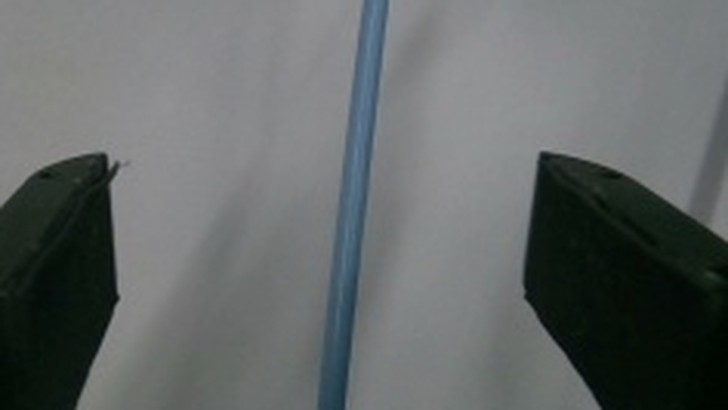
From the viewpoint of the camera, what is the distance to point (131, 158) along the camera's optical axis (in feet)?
0.466

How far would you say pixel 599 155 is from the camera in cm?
15.8

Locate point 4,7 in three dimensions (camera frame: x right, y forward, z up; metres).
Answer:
(-0.086, 0.147, 0.047)

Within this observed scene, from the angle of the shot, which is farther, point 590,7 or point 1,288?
point 590,7

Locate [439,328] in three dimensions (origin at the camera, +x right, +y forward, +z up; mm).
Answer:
(15, 142, -25)

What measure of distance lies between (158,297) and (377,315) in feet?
0.148

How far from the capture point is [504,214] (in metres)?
0.151

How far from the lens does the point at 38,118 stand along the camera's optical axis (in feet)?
0.464

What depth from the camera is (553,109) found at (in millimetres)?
159

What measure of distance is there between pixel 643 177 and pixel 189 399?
0.108 m

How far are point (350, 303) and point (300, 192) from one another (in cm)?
2.6

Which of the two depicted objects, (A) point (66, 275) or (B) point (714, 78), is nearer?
(A) point (66, 275)

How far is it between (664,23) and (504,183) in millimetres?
58

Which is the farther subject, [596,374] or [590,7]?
[590,7]

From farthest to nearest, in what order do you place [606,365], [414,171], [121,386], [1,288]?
[414,171]
[121,386]
[606,365]
[1,288]

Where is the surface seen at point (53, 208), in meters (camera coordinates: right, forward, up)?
(-0.038, 0.077, -0.001)

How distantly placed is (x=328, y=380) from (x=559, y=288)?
0.059m

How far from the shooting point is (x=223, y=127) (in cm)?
14.7

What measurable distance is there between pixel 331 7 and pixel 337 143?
3.5 cm

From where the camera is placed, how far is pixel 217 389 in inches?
5.23

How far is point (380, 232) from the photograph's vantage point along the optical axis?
5.74 inches

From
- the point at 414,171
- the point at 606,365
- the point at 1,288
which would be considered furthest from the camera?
the point at 414,171

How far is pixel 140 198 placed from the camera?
0.140 m
